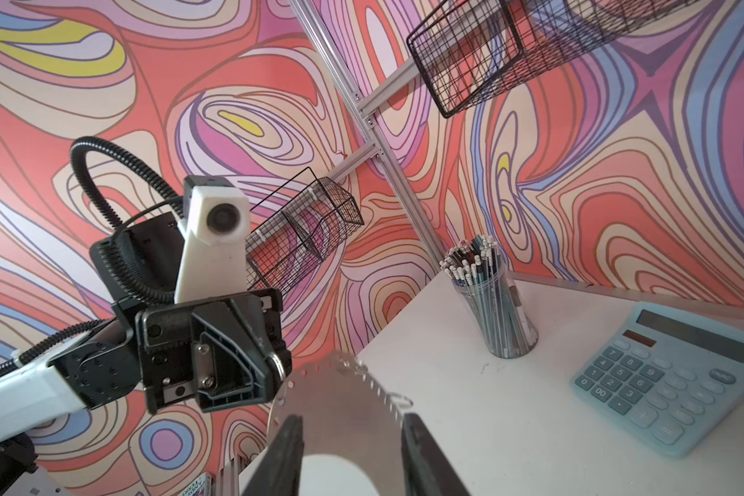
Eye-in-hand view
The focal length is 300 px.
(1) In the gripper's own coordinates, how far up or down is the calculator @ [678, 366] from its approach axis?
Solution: It's 16.3 cm down in the gripper's frame.
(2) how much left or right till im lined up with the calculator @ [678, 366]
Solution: It's 36.8 cm right.
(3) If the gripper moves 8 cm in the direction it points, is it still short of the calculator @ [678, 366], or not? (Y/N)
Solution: Y
